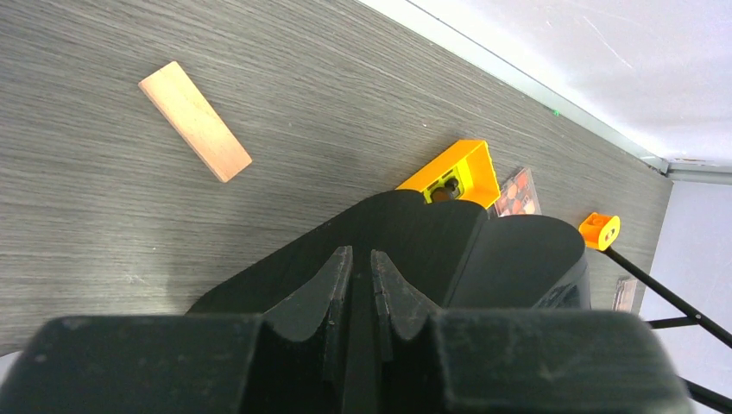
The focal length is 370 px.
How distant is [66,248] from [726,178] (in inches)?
38.42

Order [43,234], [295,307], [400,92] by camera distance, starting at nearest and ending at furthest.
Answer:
[295,307]
[43,234]
[400,92]

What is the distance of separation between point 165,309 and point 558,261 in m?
0.244

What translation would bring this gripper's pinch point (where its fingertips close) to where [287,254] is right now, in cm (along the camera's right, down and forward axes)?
(-5.6, 1.6, 13.0)

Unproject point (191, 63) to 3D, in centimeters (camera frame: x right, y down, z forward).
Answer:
(-11.0, -9.2, 23.3)

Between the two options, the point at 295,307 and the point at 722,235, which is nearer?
the point at 295,307

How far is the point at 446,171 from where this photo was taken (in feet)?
1.087

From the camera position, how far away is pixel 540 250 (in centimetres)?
19.6

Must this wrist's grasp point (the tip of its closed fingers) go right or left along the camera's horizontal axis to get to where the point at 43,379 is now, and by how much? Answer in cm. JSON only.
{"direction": "left", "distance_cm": 2.4}

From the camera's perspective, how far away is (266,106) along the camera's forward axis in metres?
0.264

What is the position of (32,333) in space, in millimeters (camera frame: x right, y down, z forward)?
(-191, 71, 212)

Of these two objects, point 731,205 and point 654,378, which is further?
point 731,205

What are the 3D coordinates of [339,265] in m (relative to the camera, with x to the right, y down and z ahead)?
(-0.008, 0.018, 0.118)

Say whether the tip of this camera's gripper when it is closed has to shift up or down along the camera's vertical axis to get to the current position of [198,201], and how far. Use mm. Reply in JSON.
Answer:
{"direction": "up", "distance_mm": 23}

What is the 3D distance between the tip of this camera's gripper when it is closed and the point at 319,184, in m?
0.158

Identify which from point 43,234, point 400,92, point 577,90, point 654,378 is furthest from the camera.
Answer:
point 577,90

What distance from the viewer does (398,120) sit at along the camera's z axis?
0.331 meters

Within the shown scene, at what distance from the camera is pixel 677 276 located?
2.385ft

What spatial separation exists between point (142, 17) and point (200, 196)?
0.110 meters

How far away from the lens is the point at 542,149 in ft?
1.525

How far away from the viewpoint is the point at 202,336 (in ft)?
0.106

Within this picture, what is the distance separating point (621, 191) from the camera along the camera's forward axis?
0.614m

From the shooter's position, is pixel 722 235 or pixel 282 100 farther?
pixel 722 235

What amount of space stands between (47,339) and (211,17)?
252 mm

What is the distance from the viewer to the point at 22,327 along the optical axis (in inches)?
8.22

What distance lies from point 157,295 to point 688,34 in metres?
0.454

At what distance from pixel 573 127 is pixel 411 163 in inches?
11.36
